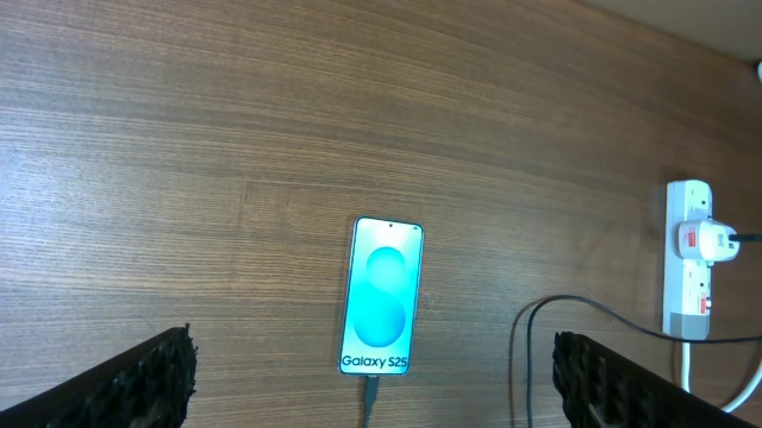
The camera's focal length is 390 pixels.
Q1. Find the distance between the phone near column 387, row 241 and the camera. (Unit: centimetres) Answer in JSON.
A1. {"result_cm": 37.2}

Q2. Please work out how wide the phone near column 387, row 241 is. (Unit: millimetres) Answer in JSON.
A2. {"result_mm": 68}

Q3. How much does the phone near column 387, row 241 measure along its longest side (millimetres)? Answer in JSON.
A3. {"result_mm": 144}

